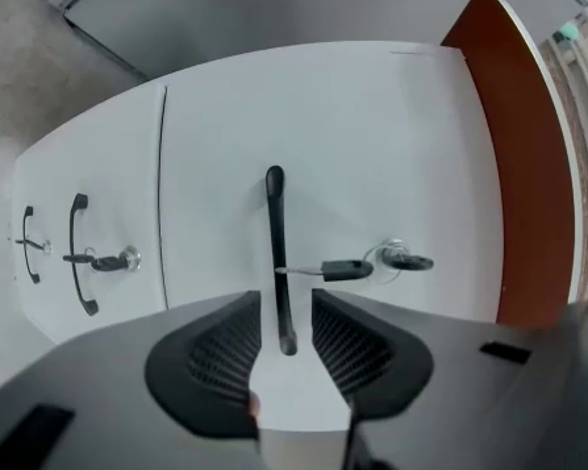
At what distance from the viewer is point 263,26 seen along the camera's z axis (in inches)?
13.43

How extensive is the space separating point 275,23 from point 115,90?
0.511 metres

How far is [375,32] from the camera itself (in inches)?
14.41

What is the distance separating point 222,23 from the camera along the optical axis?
306 mm

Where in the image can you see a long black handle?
(274, 229)

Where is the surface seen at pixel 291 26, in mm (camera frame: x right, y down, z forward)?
(1, -546, 351)

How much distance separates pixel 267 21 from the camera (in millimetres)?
324

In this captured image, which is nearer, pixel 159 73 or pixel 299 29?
pixel 299 29

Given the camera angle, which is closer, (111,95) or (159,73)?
(111,95)

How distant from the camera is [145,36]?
27.7 cm

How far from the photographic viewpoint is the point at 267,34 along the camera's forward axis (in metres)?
0.373

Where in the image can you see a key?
[343,271]

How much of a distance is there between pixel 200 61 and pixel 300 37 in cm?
32.8

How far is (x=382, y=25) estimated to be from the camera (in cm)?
33.8

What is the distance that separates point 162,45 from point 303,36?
41.5 cm

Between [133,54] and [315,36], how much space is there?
55.5 cm

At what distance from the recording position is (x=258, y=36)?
1.227ft

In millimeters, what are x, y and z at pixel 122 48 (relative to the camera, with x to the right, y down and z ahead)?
(-489, -504, 285)
